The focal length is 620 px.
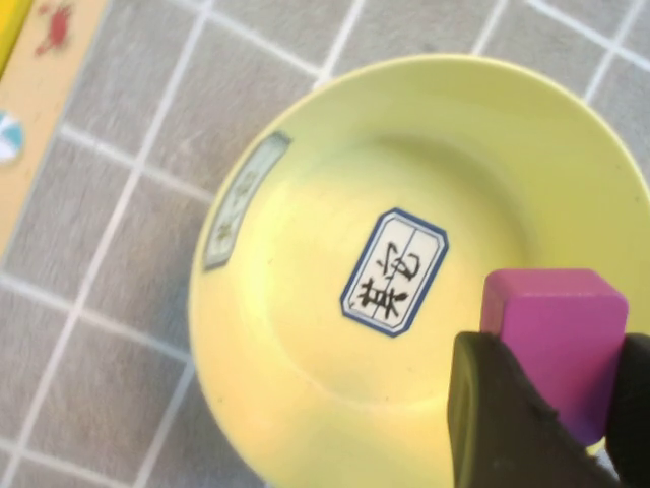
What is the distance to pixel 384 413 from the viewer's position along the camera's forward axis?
20.1 cm

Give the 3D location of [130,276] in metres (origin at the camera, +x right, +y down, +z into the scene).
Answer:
(-0.061, 0.008, 0.194)

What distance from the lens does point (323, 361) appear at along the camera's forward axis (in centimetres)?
20.0

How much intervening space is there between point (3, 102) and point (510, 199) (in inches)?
6.08

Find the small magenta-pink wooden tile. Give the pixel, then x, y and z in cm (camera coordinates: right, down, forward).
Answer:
(554, 325), at (4.1, 1.4, 11.1)

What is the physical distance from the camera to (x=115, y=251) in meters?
0.193

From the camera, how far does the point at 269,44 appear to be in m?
0.188

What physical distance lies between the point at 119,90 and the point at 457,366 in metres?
0.133

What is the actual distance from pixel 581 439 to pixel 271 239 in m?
0.107

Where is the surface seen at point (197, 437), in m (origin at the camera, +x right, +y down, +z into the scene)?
(-0.042, 0.061, 0.201)

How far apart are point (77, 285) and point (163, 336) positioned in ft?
0.100

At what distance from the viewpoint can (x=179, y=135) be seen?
190 mm

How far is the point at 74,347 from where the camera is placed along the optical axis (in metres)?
0.196

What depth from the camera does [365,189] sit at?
19.3cm

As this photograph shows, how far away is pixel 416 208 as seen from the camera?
195 millimetres
